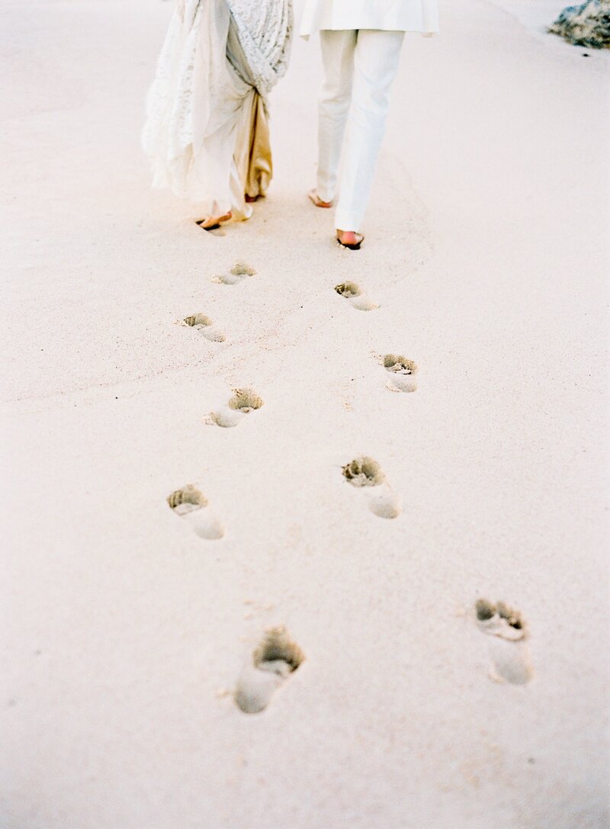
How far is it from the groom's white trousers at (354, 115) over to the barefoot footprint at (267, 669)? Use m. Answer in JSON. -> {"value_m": 2.06}
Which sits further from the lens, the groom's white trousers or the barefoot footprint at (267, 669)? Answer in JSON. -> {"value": "groom's white trousers"}
